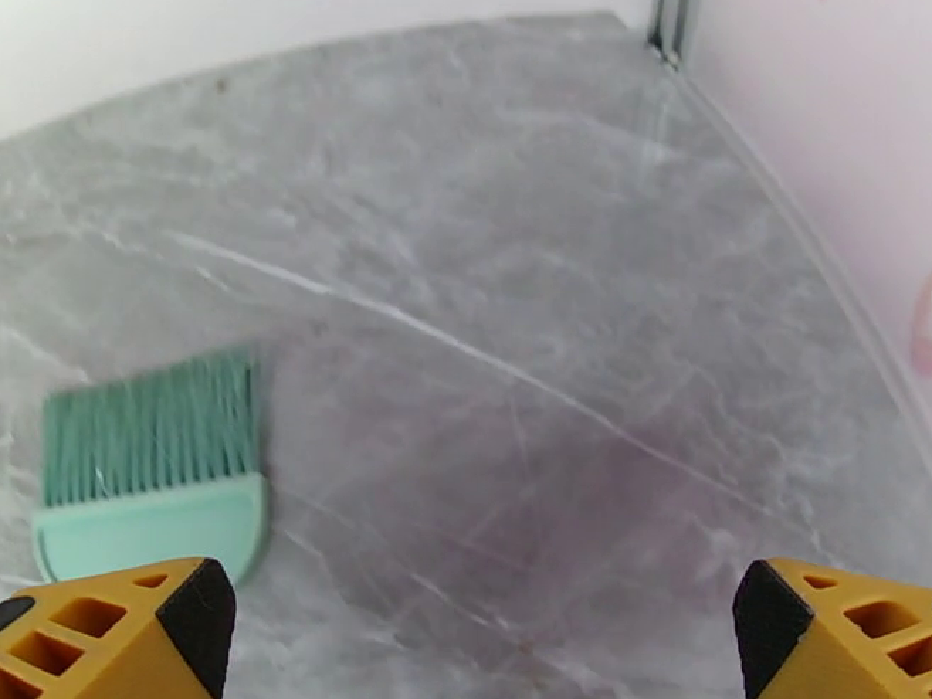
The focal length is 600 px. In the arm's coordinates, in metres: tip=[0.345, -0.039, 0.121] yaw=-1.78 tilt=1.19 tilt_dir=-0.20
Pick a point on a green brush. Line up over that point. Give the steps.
Green brush: at (152, 455)
Where the gripper would land: (496, 667)
Error right in the picture ~ -0.146 m
Error up in the picture ~ 0.076 m
Picture right, in the arm's axes = (cos(yaw), sin(yaw)) = (cos(-1.78), sin(-1.78)) = (-0.208, -0.978)
Picture up, in the arm's axes = (-sin(yaw), cos(yaw)) = (0.978, -0.208)
Move = error right * picture right + error up * picture up = -0.146 * (-0.208, -0.978) + 0.076 * (0.978, -0.208) = (0.105, 0.127) m
New position = tip + move = (0.345, -0.039) + (0.105, 0.127) = (0.450, 0.088) m
Length of the move = sqrt(0.105**2 + 0.127**2) = 0.165 m
Lined up before moving (within 0.02 m)? 0.165 >= 0.02, so no
